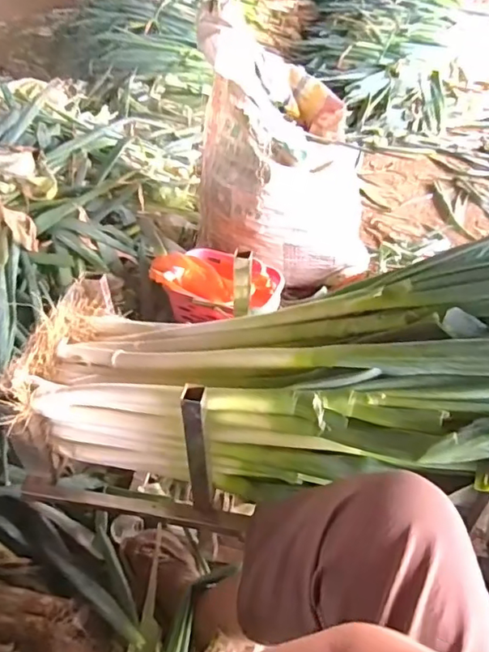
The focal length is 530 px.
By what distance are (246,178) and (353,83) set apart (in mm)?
1533

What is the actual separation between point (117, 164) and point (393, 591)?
4.744ft

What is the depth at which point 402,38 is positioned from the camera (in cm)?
248.1

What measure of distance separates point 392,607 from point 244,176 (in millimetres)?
1000

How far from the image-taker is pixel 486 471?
0.552 m

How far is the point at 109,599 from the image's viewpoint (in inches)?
29.96

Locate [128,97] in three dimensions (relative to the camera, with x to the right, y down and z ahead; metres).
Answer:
(-0.529, -1.042, 2.446)

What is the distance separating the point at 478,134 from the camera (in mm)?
2342

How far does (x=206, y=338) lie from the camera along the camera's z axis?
77.2cm

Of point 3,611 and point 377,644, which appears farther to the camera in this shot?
point 3,611

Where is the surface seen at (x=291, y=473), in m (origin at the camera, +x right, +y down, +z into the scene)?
(0.063, 0.198, 0.701)

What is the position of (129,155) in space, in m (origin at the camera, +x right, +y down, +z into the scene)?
(-0.367, -0.542, 1.706)

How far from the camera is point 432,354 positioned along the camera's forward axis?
571mm

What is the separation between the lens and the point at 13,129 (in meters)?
1.555

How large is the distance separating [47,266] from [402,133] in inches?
66.94

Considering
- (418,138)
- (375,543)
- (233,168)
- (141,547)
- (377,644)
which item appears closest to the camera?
(377,644)

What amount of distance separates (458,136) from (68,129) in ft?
5.464

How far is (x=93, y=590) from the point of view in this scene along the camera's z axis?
78.1cm

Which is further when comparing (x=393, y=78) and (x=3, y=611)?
(x=393, y=78)

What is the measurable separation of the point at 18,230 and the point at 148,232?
0.335 m

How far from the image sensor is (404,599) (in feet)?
1.399

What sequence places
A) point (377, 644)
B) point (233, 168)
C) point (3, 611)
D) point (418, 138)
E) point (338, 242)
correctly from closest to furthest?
point (377, 644) < point (3, 611) < point (233, 168) < point (338, 242) < point (418, 138)

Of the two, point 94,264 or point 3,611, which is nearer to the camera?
point 3,611
